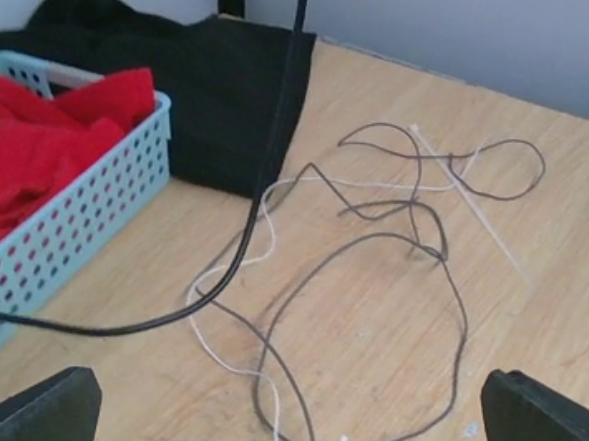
- measured fingertip distance to the light-blue basket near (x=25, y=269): 37.0 centimeters
